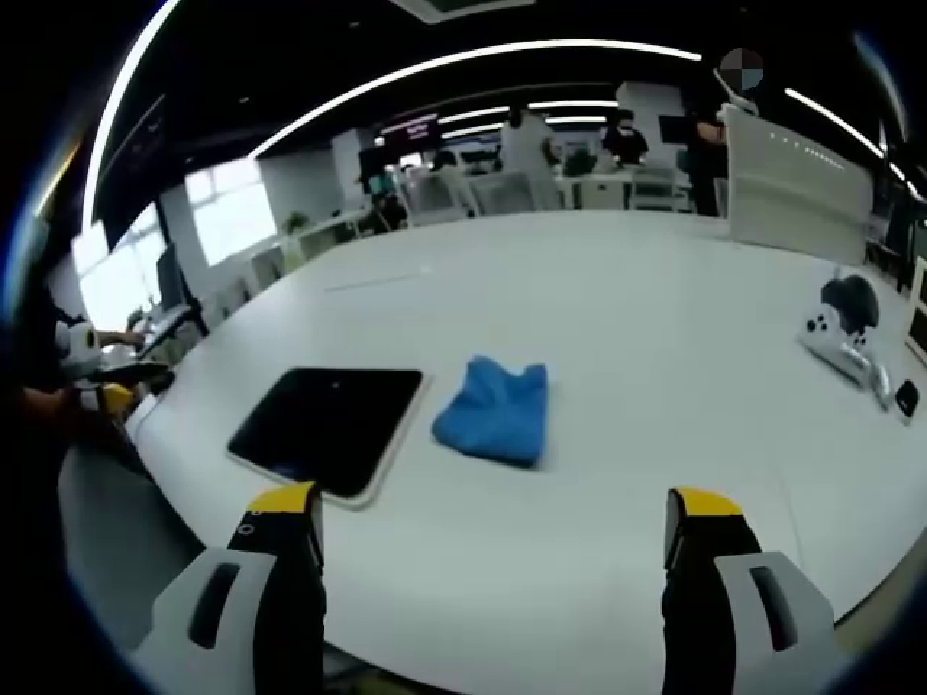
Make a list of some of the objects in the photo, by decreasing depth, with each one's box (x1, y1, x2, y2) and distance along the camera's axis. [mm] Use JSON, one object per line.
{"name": "green potted plant", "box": [281, 211, 311, 236], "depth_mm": 3595}
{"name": "green potted plant", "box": [563, 148, 595, 177], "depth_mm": 2763}
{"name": "office chair", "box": [629, 167, 681, 211], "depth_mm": 2381}
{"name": "office chair", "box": [397, 172, 468, 226], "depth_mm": 2049}
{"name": "office chair", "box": [469, 172, 537, 216], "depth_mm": 1647}
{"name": "black tablet", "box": [229, 368, 423, 504], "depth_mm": 264}
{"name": "blue cloth", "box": [432, 356, 548, 468], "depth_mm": 237}

